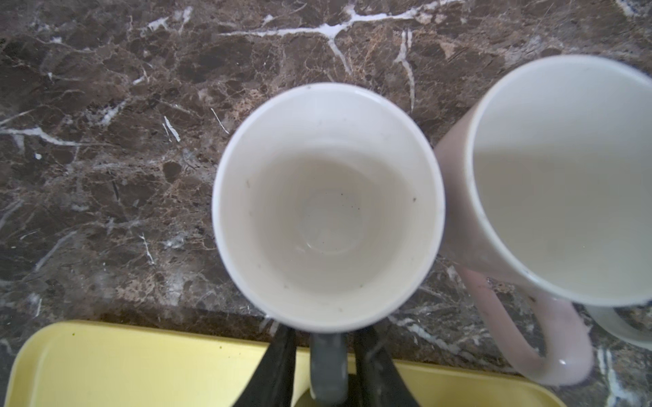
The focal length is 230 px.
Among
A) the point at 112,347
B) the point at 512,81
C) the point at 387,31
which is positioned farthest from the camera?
the point at 387,31

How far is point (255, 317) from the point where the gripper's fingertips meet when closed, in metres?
0.098

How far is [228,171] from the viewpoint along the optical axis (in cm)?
8.2

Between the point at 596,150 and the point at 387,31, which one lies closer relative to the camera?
the point at 596,150

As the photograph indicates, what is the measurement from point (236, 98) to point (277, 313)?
18.3 centimetres

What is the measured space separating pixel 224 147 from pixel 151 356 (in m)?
0.158

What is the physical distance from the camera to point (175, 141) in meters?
0.195

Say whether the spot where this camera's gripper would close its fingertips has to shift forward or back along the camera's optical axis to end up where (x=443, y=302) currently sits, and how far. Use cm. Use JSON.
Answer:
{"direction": "forward", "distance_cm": 7.4}

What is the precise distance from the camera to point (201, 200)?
0.613 ft

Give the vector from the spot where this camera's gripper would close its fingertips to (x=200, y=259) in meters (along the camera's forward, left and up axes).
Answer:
(0.085, 0.098, 0.007)

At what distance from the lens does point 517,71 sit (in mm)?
83

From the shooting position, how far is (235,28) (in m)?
0.208

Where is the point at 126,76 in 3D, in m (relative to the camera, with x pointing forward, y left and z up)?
(0.206, 0.181, 0.106)

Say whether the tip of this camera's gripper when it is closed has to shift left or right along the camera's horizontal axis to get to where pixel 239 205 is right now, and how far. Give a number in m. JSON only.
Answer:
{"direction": "left", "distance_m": 0.032}

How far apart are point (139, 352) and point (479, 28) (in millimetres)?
369

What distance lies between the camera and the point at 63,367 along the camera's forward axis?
6.62 inches

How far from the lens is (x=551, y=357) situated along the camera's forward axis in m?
0.083

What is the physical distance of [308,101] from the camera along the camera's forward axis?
0.286 ft

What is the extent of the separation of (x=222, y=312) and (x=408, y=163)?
0.551 ft

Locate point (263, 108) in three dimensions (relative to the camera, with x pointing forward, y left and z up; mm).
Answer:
(83, 23, 32)

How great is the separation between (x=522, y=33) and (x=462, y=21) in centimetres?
5.1

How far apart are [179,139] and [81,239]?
109 mm

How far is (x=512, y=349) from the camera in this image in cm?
10.3

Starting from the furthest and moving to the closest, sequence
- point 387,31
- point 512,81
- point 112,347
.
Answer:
point 387,31 > point 112,347 > point 512,81

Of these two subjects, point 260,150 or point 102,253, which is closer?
point 260,150

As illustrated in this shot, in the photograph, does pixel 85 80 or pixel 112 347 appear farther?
pixel 85 80

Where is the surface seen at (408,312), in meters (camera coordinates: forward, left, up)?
(0.168, -0.061, -0.077)
